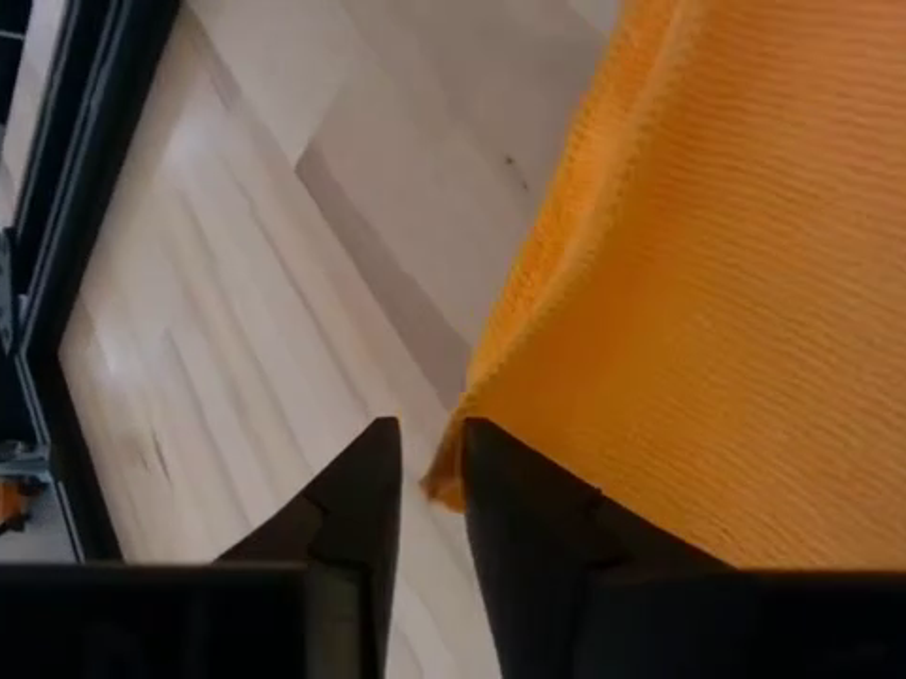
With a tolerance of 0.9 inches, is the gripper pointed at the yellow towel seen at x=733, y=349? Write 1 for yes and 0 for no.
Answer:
0
